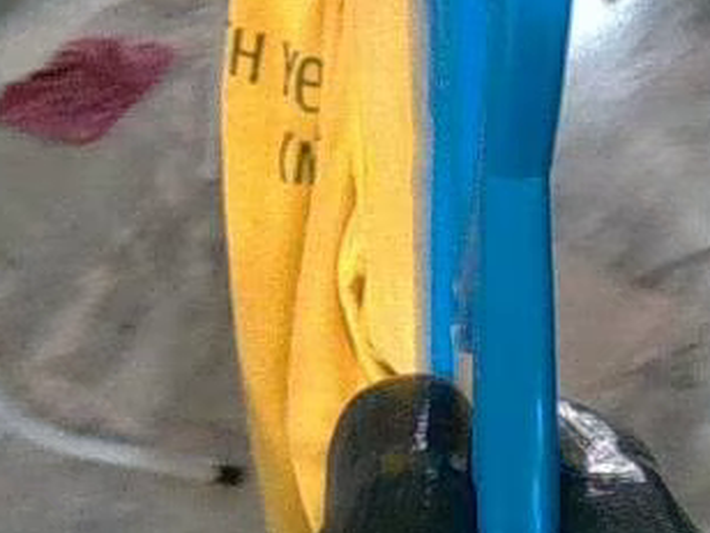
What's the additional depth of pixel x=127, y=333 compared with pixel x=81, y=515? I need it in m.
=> ~0.199 m
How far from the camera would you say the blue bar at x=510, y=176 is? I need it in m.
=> ~0.072 m
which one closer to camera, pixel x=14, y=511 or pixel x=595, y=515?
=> pixel x=595, y=515
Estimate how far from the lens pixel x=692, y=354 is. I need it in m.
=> ~1.116 m
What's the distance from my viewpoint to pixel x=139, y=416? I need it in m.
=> ~1.103 m
